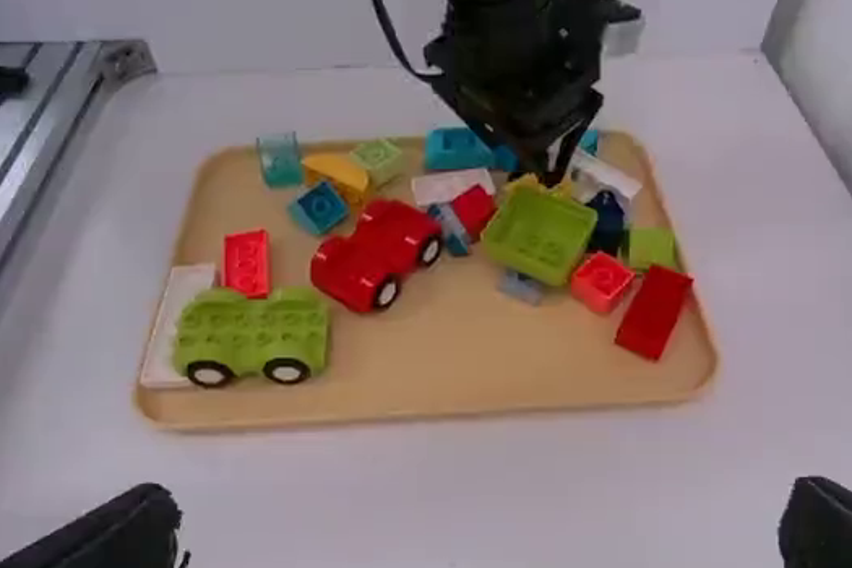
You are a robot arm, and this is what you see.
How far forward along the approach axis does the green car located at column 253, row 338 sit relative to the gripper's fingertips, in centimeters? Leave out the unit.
28.4
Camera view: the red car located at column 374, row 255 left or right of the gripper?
left
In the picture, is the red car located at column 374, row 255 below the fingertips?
no
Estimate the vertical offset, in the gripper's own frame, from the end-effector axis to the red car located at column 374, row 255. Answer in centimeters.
10.5 down
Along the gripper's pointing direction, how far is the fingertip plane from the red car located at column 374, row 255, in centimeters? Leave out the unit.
34.2
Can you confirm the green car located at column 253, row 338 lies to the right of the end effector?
no
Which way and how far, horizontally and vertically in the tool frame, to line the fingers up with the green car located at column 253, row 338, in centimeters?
14.8 left, then 13.9 down
